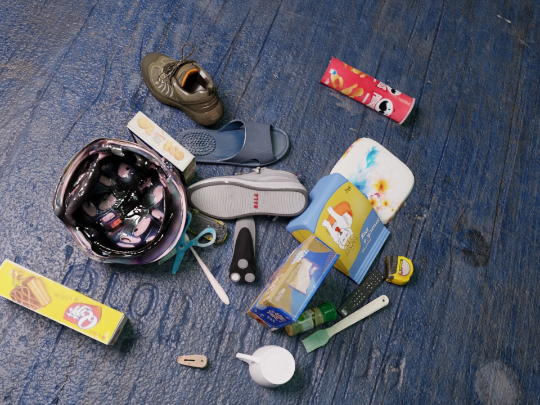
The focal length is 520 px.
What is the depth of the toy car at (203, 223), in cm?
110.0
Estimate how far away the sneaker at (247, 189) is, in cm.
112.5
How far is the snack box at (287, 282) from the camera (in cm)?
101.7
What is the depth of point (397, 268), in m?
1.155
